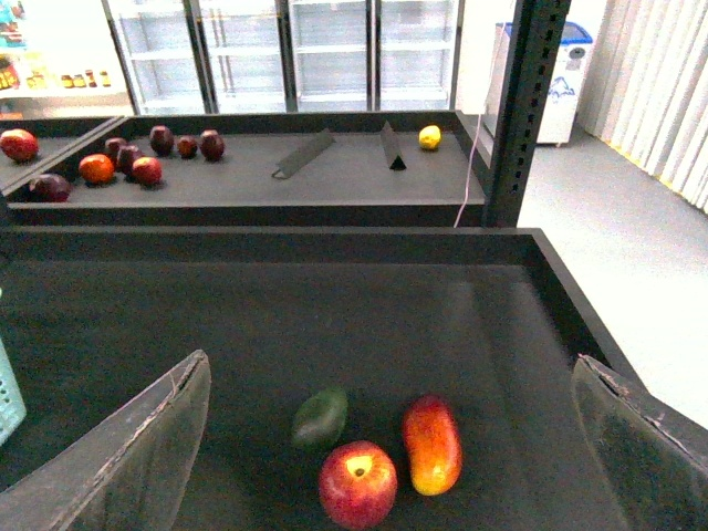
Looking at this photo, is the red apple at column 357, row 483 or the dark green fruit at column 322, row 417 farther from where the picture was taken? the dark green fruit
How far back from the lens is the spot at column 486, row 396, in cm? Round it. 59 cm
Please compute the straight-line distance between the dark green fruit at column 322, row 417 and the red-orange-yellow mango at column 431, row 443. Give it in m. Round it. 0.13 m
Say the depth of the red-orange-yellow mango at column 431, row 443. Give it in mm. 485 mm
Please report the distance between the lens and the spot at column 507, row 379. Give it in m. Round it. 0.62 m
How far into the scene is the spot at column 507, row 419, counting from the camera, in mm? 559 mm
